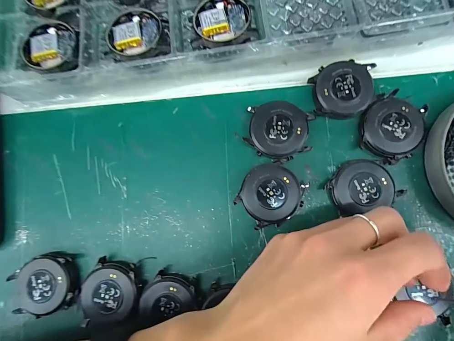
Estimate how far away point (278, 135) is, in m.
0.198
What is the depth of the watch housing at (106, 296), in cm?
19.7
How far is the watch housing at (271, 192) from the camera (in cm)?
19.7
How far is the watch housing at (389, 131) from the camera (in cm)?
19.6
